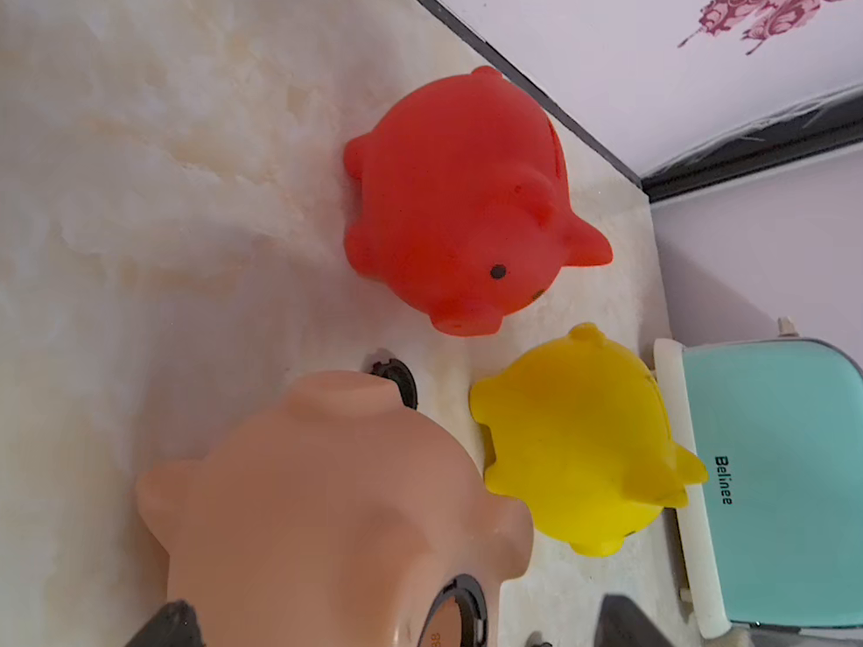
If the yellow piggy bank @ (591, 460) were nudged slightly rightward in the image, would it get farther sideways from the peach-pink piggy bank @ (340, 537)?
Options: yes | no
yes
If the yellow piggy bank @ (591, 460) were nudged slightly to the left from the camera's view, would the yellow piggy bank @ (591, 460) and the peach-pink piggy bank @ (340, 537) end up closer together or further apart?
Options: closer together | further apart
closer together
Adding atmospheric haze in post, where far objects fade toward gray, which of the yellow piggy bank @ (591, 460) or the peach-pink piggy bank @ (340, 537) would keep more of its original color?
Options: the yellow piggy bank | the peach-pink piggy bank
the peach-pink piggy bank
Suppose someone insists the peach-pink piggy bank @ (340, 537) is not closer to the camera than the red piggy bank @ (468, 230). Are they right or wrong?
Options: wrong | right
wrong
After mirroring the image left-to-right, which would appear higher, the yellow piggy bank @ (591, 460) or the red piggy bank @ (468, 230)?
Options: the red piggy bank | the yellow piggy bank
the red piggy bank
